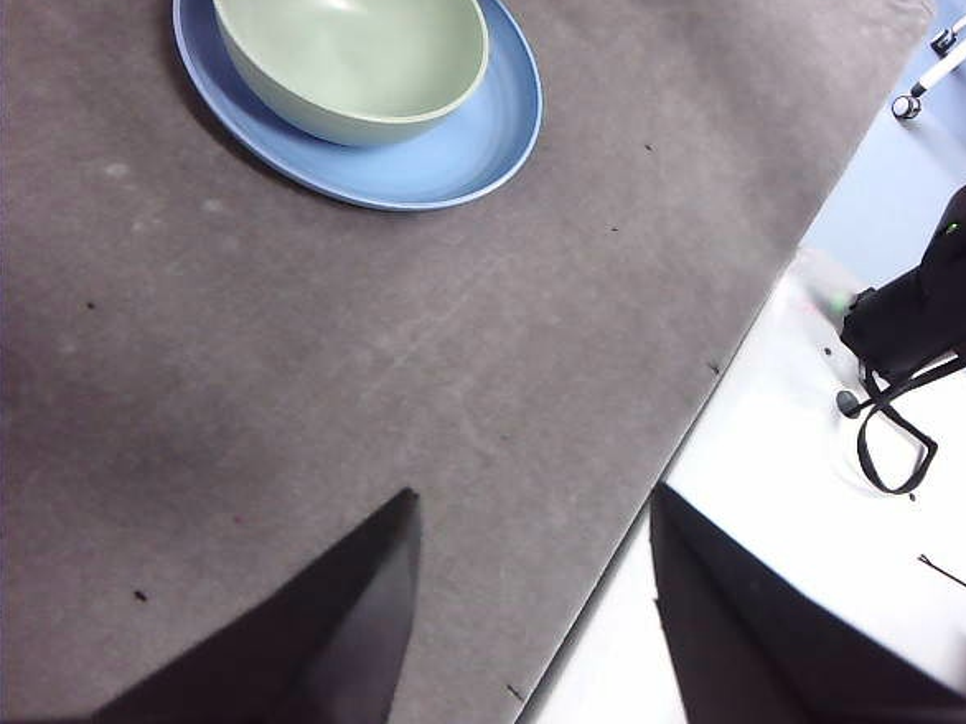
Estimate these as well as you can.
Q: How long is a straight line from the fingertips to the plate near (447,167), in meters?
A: around 0.333 meters
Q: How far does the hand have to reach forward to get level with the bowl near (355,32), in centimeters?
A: around 36.7 centimeters
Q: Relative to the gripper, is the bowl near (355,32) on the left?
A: yes
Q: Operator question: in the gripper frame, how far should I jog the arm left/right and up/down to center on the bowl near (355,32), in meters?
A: 0.108 meters left and 0.080 meters up
